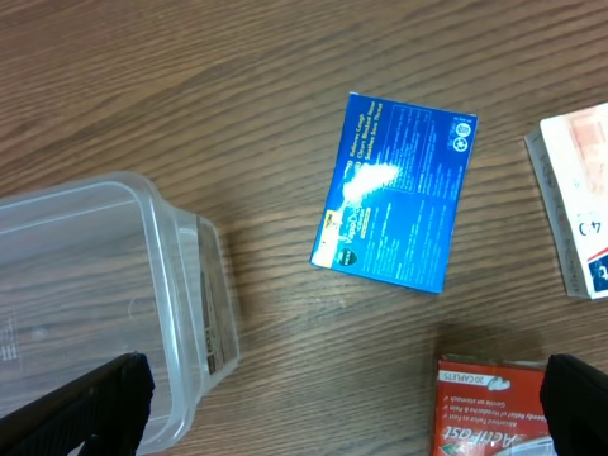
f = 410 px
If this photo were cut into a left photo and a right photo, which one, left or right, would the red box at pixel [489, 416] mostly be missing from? Left.
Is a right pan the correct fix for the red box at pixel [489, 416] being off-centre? Yes.
